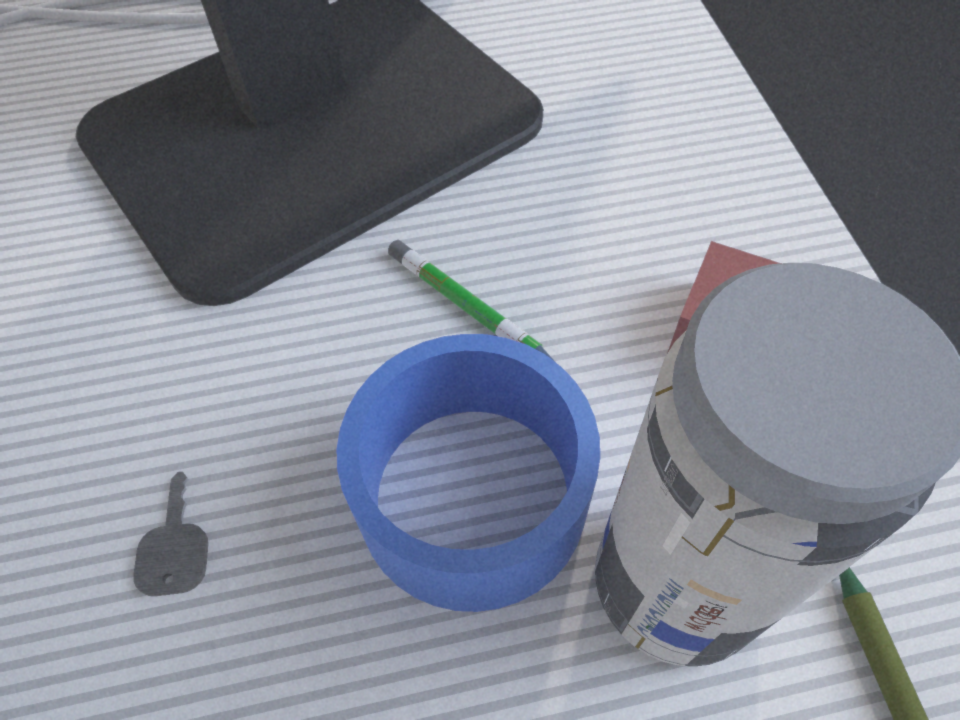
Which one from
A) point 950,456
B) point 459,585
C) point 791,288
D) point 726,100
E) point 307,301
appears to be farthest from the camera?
point 726,100

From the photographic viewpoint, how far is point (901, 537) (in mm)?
286

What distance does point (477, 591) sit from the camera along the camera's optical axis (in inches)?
9.92

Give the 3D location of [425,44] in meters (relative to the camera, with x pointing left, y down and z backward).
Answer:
(0.032, -0.186, -0.441)

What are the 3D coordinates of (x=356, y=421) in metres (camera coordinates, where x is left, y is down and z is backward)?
(0.044, 0.022, -0.264)

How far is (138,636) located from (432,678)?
0.358 ft

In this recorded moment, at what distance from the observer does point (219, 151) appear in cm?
39.5

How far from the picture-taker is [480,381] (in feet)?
0.977

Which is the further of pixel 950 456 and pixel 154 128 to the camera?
pixel 154 128

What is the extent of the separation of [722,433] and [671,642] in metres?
0.120

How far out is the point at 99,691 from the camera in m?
0.263

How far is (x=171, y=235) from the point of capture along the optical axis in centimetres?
36.4

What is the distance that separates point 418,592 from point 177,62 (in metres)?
0.361

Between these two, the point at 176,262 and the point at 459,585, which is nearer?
the point at 459,585

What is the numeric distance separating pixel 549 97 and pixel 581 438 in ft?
0.806

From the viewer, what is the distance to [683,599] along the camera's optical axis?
20.2 cm

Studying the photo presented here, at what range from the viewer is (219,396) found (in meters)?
0.326

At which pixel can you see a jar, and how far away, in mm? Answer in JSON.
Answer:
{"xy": [774, 456], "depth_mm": 140}
